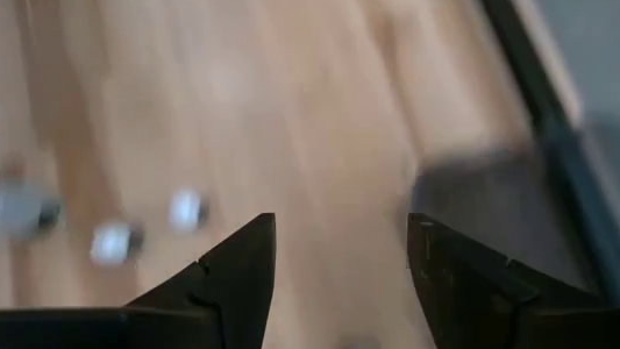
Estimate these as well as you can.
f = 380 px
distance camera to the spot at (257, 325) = 8.4 cm.
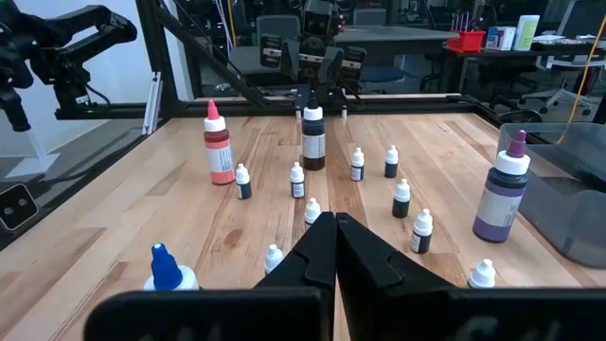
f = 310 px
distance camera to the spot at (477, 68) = 318.8 cm.
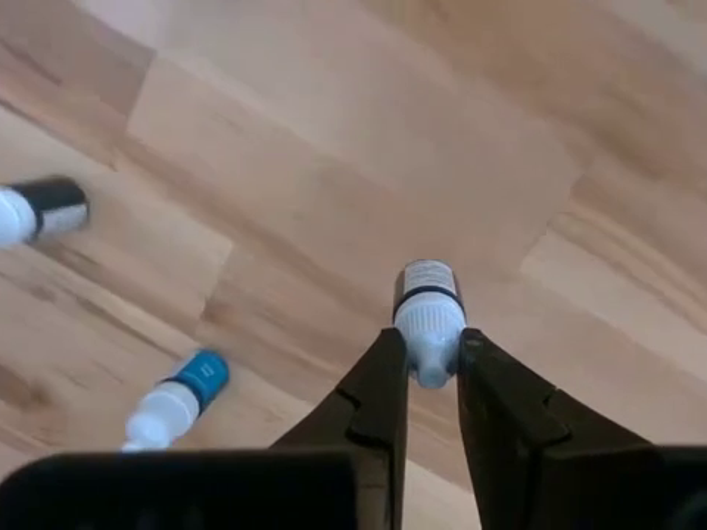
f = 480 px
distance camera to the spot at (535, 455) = 5.8 cm.
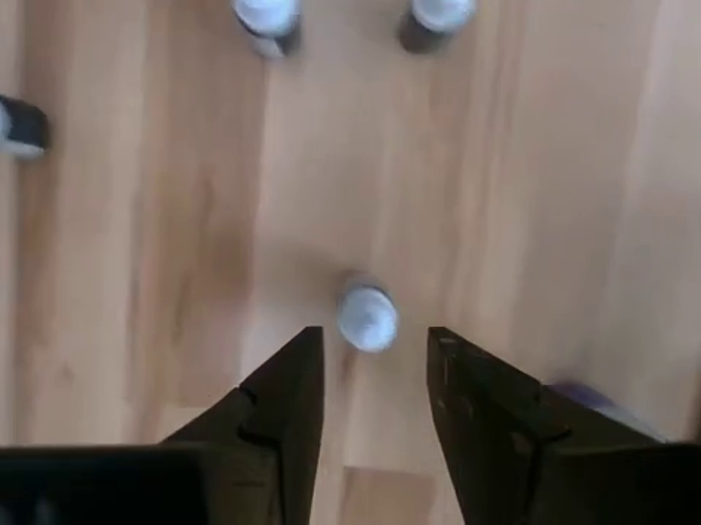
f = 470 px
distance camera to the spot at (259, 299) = 17.4 cm.
